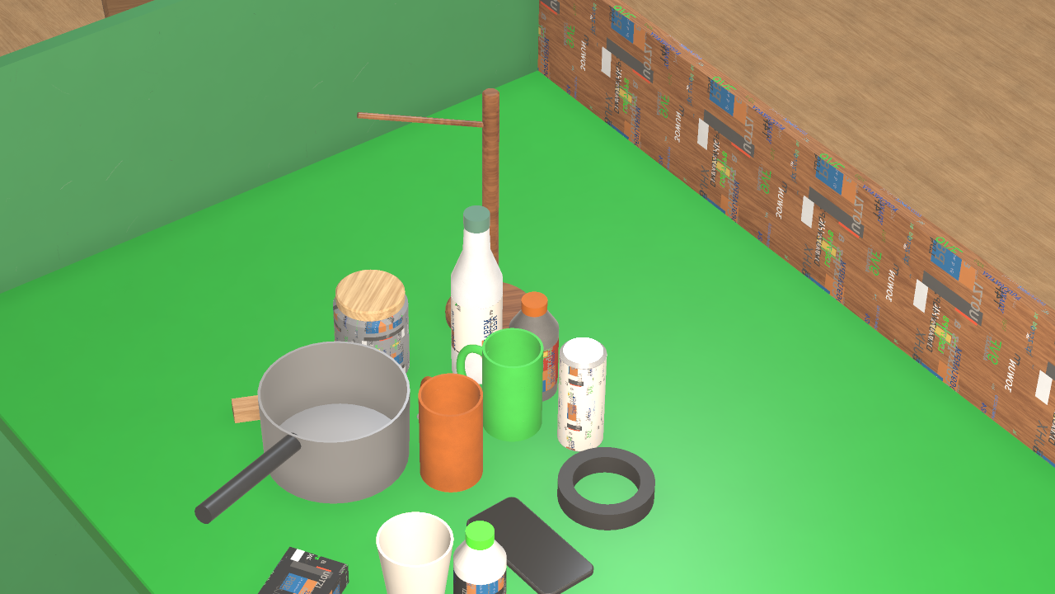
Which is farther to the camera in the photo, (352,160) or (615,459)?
(352,160)

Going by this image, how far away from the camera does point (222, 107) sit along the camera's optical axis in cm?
311.4

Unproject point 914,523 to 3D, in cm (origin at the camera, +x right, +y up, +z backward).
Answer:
(43.0, -25.1, -276.4)

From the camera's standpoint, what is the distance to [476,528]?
8.442ft

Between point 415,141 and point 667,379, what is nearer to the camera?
point 667,379

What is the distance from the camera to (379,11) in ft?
10.473

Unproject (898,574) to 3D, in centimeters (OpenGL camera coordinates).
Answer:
(40.3, -30.1, -270.3)

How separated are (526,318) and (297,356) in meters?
0.264

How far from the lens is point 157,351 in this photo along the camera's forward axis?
2.972 metres

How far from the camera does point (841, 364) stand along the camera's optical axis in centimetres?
297.0

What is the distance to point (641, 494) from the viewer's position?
2760mm

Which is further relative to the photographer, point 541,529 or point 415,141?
point 415,141

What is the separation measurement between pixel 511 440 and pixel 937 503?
19.19 inches

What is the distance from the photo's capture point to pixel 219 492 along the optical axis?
2.618 metres

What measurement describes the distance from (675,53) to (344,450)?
74.3 centimetres

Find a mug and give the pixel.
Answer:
(451, 431)

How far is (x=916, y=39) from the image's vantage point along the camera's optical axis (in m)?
4.886

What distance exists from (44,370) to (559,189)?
713 millimetres
